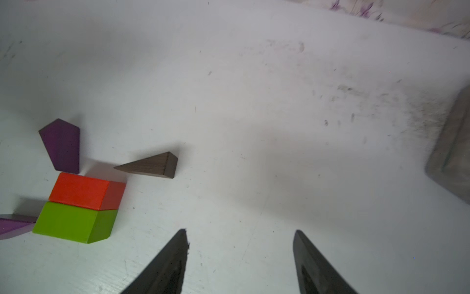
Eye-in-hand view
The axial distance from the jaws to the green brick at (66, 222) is 6 cm.
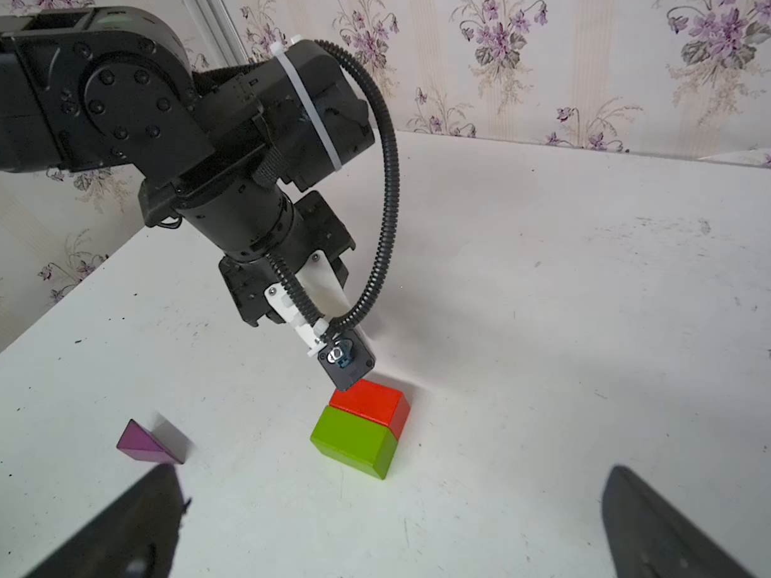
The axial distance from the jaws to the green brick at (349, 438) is 17 cm.
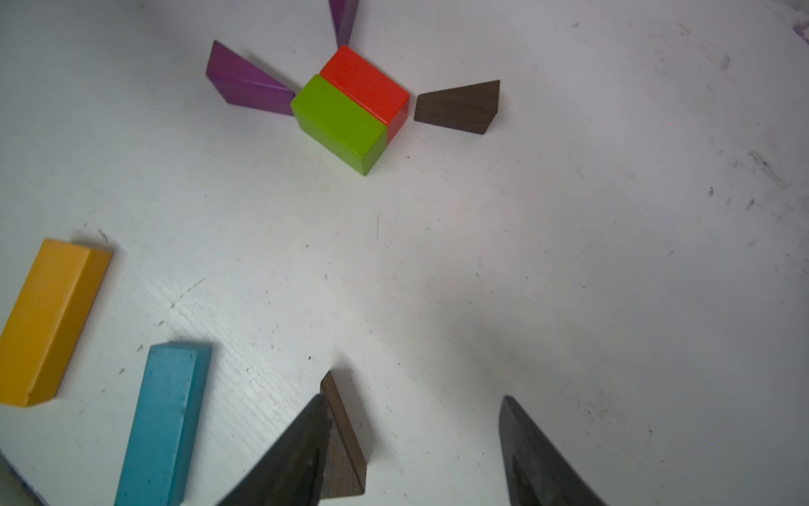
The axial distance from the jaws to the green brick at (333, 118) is 15 cm.
